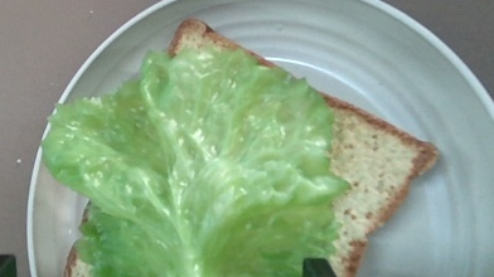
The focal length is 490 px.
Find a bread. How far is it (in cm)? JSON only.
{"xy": [378, 164], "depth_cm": 18.4}
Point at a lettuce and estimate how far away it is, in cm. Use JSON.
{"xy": [206, 190], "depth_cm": 17.4}
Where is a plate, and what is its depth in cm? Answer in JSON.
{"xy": [450, 272], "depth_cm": 17.7}
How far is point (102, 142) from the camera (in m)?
0.193
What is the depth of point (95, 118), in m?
0.201
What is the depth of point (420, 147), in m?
0.181
